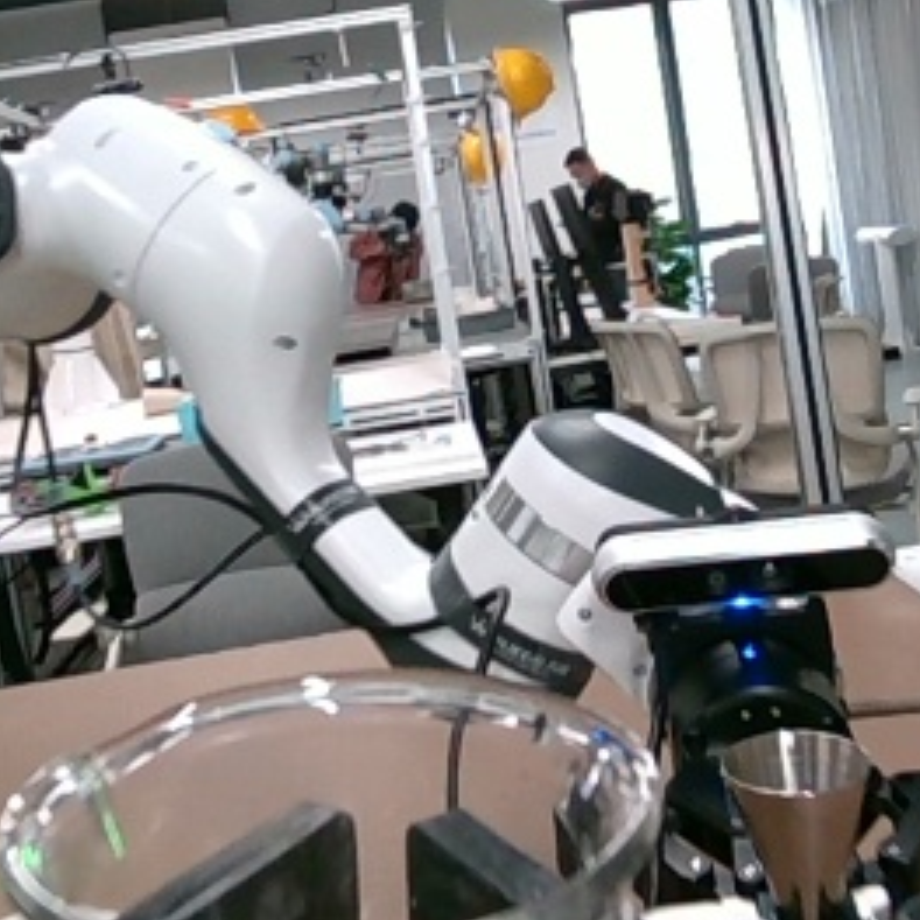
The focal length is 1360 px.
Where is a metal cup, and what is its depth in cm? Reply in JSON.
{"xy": [799, 795], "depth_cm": 46.0}
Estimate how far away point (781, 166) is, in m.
1.529
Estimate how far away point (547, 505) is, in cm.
64.3
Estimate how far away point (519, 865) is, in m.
0.134
